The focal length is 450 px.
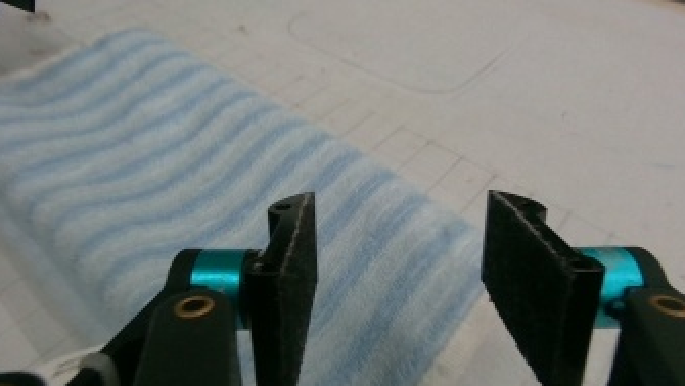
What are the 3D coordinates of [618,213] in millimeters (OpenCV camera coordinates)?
(129, 10, 203)

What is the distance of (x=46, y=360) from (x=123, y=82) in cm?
16.2

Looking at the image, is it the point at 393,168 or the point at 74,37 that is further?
the point at 74,37

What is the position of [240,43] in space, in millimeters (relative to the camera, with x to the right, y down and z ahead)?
(-70, -103, 313)

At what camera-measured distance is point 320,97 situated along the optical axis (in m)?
0.268

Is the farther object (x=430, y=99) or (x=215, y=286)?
(x=430, y=99)

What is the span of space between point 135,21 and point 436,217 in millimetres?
280

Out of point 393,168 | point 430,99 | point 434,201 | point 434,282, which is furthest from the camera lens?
point 430,99

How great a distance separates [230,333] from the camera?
0.204ft

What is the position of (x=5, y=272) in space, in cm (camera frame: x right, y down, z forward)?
(-13.9, 3.3, 18.4)

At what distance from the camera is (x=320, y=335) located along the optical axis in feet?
0.521

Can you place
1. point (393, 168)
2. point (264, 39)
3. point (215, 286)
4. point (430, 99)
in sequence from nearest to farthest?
1. point (215, 286)
2. point (393, 168)
3. point (430, 99)
4. point (264, 39)

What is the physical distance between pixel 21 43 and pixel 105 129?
0.467 feet

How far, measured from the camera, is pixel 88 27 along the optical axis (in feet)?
1.088

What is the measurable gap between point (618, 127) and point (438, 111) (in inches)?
3.99

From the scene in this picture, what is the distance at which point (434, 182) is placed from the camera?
0.217 metres

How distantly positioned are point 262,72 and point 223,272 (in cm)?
22.9

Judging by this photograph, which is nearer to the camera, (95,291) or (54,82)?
(95,291)

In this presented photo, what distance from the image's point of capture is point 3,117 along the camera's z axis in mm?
244

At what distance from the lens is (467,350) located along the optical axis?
158mm

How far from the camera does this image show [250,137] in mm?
225

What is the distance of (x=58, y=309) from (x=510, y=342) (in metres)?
0.172

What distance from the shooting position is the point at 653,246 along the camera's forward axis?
0.622ft
